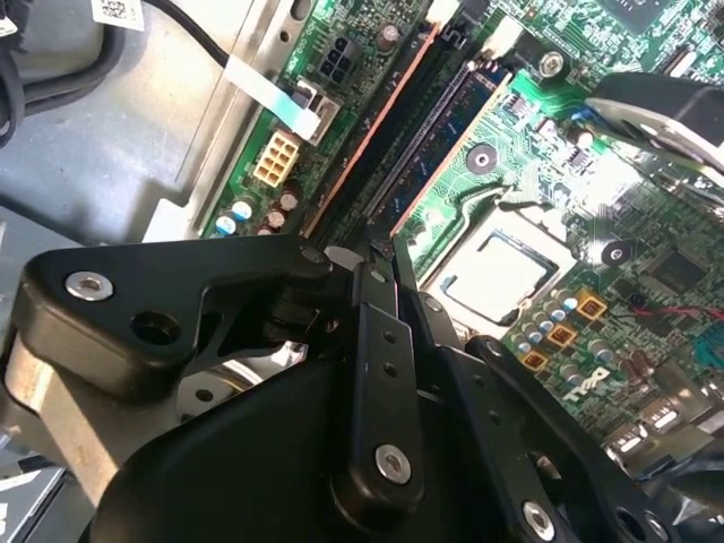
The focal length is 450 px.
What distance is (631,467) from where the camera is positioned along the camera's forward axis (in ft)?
0.776

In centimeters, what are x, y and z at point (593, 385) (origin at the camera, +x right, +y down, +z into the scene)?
(12.1, 6.0, 23.1)

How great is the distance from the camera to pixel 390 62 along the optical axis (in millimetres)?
155

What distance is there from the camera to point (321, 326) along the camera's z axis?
0.374 ft

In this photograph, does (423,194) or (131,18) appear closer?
(131,18)

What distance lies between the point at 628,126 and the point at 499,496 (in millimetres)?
118

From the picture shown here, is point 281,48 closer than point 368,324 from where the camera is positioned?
No

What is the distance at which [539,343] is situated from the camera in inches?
8.39

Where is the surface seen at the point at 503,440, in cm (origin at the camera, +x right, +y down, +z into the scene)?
(2.5, 2.9, 7.7)

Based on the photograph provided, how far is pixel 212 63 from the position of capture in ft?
0.576

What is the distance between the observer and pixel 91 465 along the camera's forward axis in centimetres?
6.1

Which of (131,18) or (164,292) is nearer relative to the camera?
(164,292)

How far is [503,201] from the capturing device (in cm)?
18.2

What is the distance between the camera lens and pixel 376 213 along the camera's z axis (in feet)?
0.592

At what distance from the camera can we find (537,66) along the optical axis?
6.20 inches

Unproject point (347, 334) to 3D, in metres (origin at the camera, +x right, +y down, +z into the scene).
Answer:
(-0.003, 0.014, 0.098)

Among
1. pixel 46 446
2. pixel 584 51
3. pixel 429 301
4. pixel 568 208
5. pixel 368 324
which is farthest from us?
pixel 568 208

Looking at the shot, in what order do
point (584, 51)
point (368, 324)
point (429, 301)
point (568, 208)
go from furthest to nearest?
point (568, 208)
point (584, 51)
point (429, 301)
point (368, 324)

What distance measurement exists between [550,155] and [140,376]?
16.3cm

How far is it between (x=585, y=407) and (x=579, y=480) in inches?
6.96

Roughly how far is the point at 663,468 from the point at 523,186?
5.49 inches

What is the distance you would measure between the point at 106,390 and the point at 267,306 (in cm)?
4.3
